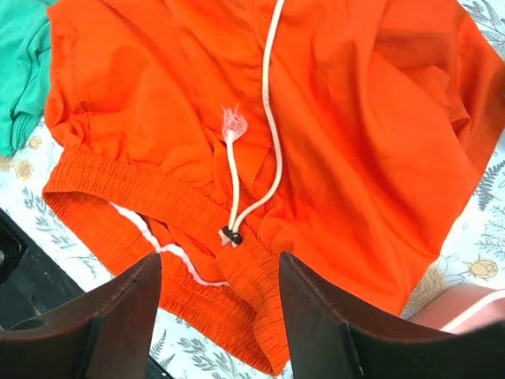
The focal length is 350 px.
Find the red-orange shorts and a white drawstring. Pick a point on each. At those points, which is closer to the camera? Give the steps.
Red-orange shorts: pixel (161, 97), depth: about 33.8 cm
White drawstring: pixel (266, 88), depth: about 29.2 cm
Compare the depths: 29.2 < 33.8
Answer: white drawstring
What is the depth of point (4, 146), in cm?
43.6
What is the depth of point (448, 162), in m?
0.250
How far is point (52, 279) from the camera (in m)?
0.428
